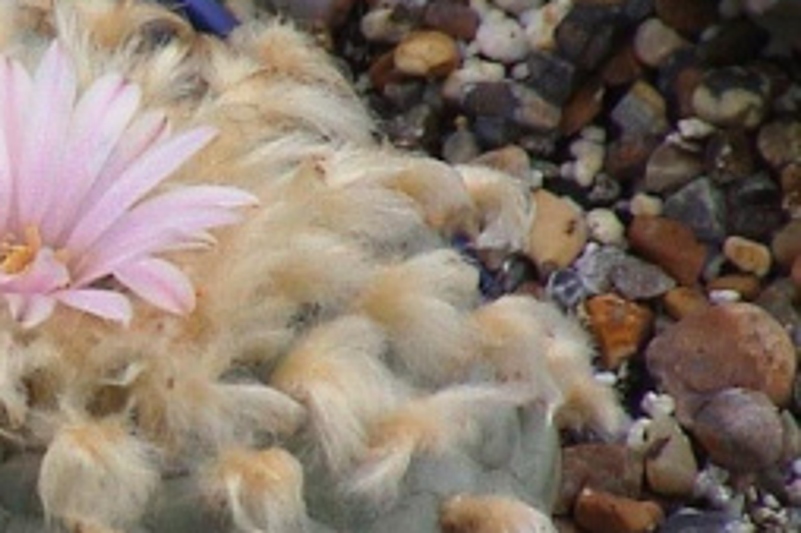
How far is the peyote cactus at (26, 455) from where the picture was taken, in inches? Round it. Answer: Approximately 11 in.
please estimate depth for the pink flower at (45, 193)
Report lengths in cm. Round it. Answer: Its depth is about 29 cm.
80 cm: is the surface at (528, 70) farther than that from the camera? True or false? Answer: false
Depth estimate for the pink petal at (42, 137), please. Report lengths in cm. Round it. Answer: Maybe 29 cm.
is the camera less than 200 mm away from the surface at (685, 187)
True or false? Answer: false
